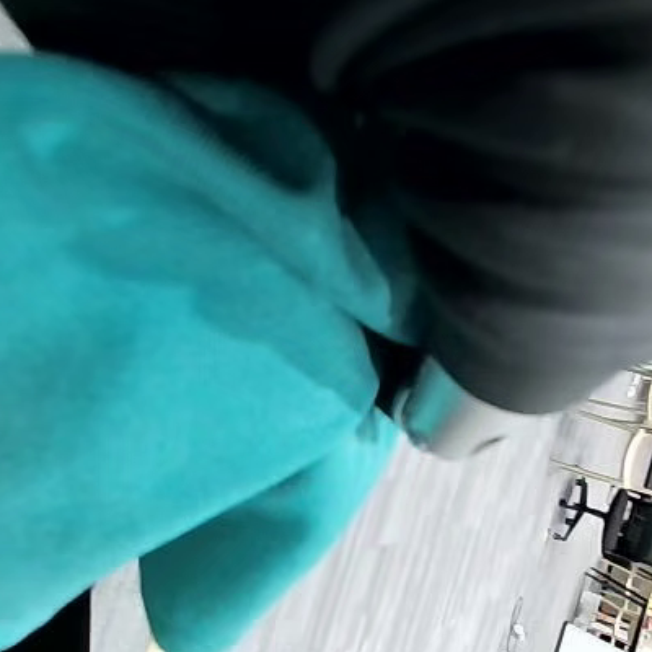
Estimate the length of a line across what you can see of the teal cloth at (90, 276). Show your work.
Physical size: about 8.8 cm
Endpoints: (90, 66), (90, 584)
Size in the image = 584 - 66 = 518 px
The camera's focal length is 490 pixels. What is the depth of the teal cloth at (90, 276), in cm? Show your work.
Depth = focal length * physical size / size in the image = 490 * 8.8 / 518 = 8.3 cm
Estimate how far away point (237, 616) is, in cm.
10.6
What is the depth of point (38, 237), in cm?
7.8
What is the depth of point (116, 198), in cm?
7.5
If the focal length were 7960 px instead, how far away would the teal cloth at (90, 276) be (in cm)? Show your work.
Depth = focal length * physical size / size in the image = 7960 * 8.8 / 518 = 135.2 cm
